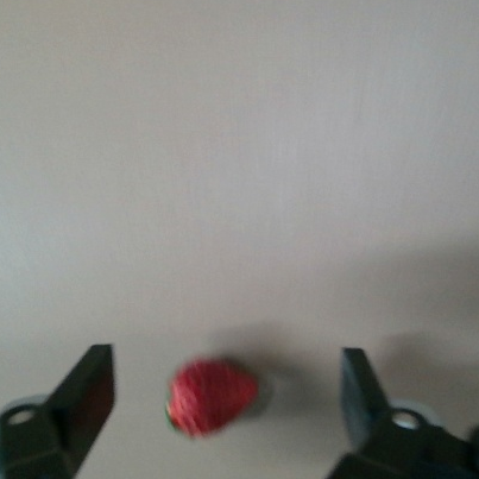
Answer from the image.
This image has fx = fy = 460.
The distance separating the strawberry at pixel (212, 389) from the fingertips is 1.3 in.
